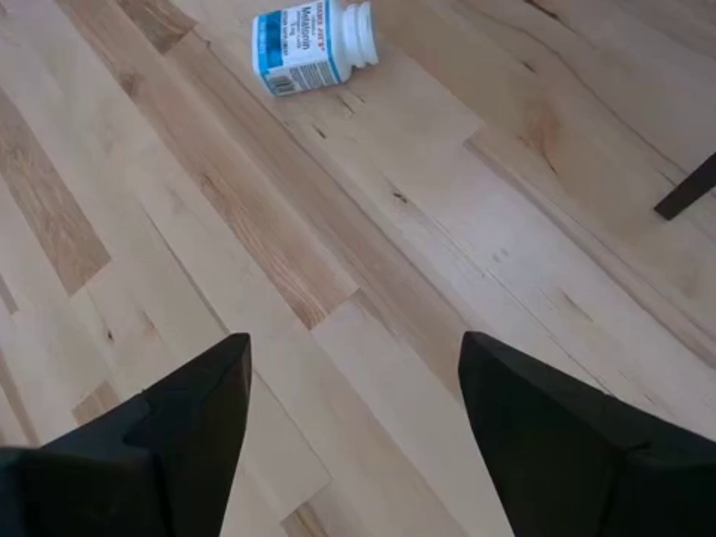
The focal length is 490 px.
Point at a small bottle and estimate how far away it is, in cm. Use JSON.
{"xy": [312, 38], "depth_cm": 32.0}
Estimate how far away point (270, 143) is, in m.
0.358
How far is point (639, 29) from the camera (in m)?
0.299
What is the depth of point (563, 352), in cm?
27.4
